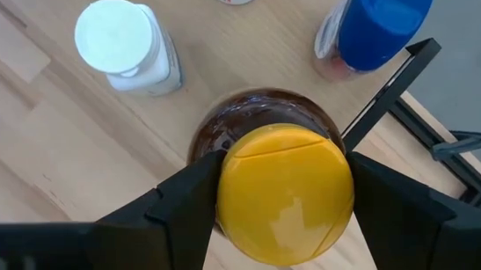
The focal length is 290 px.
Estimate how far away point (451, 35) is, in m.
1.294
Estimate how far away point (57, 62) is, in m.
0.363
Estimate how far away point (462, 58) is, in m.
1.298
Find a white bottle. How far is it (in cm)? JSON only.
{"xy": [125, 47], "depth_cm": 14.7}
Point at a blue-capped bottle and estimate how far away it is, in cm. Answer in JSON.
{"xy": [371, 25], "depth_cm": 15.5}
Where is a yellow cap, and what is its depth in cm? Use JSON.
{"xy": [287, 195], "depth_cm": 9.2}
